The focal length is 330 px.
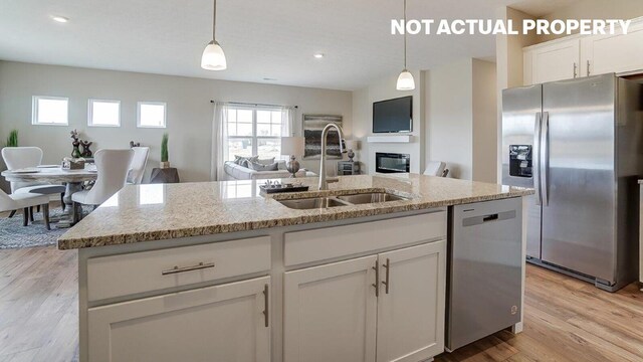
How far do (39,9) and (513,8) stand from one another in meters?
5.07

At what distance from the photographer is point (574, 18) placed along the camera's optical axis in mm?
3328

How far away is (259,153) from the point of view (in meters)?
7.73

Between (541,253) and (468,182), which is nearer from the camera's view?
(468,182)

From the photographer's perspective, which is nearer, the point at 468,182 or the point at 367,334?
the point at 367,334

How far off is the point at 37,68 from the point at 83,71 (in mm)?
687

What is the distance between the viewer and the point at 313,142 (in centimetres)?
812

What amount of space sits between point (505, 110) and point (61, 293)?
4129 mm

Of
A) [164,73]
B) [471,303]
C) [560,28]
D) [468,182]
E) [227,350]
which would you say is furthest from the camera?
[164,73]

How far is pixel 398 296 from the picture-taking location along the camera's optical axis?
1.51 m

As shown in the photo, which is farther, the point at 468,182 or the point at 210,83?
the point at 210,83

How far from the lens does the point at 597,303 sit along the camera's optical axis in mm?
2363

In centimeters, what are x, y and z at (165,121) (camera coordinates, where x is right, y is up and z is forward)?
(-325, 124, 679)

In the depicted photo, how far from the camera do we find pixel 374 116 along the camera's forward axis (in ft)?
24.4

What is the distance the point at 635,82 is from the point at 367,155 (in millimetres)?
5643

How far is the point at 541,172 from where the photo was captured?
289 cm

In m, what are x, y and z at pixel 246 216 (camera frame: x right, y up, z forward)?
(-0.28, -0.13, 1.24)

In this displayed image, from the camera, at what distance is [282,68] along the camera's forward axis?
240 inches

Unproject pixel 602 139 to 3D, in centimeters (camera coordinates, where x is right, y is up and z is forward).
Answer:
(216, 32, 251)

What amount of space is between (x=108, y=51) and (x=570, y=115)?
6.03m

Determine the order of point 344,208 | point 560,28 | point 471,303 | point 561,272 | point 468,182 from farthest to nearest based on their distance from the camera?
point 560,28, point 561,272, point 468,182, point 471,303, point 344,208

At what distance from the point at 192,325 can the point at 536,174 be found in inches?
119

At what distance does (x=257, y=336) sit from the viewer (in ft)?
3.97
